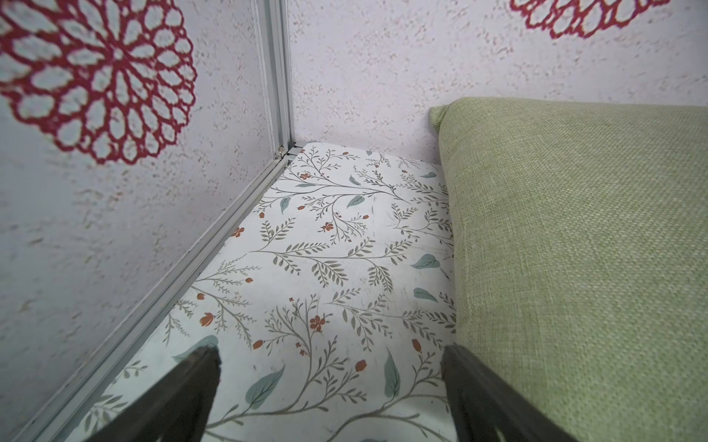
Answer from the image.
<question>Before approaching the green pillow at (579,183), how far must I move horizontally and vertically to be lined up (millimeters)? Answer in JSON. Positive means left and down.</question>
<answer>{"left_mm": -161, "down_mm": -34}</answer>
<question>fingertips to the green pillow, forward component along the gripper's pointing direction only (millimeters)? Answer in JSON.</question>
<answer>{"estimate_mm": 94}</answer>
